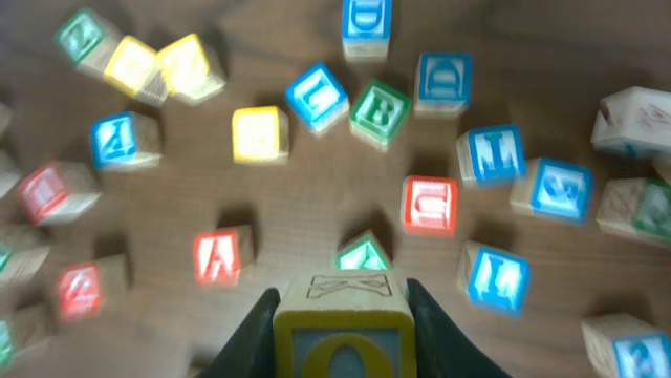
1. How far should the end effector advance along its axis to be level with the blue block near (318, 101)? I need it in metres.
I'd say 0.148 m.
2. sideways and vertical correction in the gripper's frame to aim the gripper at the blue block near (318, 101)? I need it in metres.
It's 0.010 m left and 0.031 m up in the gripper's frame.
